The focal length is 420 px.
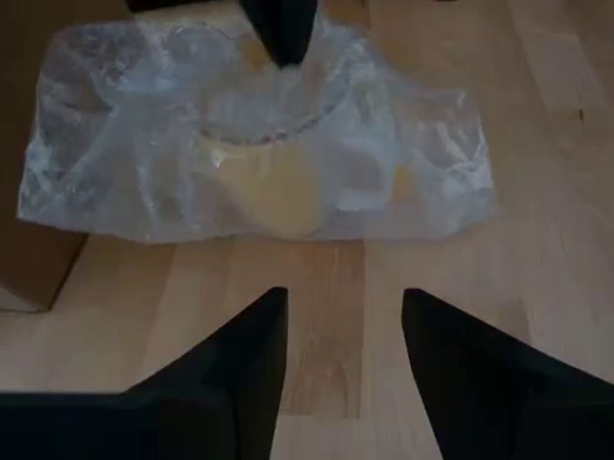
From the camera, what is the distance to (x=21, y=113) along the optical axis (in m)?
0.24

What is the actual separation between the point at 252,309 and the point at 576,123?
29.6cm

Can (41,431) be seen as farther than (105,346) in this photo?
No

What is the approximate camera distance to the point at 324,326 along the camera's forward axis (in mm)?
233

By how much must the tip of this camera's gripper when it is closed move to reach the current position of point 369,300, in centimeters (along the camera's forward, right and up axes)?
(12.8, 2.6, -2.1)

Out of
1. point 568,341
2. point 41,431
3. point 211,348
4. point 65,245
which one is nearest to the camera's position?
point 41,431

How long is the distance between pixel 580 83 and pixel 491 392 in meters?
0.33

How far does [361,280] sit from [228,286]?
0.08m

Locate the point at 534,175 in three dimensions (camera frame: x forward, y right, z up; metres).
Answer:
(0.269, 0.147, 0.035)

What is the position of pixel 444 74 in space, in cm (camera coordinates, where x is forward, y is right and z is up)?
(34.9, 11.6, 13.1)

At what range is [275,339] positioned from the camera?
0.276 feet

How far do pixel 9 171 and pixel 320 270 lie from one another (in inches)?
7.42

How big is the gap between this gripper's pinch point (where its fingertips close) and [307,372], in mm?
123

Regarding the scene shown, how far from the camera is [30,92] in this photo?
0.24 metres

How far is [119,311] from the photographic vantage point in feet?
0.87

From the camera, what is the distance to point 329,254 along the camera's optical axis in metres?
0.26

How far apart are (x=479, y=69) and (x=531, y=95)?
0.05m

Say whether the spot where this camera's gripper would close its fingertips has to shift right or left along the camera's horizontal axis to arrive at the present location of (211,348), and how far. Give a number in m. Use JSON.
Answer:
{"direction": "left", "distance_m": 0.026}

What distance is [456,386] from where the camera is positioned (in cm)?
7.6

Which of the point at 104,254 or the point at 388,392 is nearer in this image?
the point at 388,392

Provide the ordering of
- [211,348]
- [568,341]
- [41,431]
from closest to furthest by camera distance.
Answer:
[41,431]
[211,348]
[568,341]

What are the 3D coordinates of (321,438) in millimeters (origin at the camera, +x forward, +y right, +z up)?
(199, 7, -102)

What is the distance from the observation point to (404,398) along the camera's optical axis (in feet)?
0.66

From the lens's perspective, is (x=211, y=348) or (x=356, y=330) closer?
(x=211, y=348)

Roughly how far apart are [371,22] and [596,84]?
21.5 centimetres

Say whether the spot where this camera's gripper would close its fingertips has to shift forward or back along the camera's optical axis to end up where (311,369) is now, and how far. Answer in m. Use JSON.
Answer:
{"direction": "forward", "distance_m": 0.110}

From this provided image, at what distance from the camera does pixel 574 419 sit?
4.7 centimetres
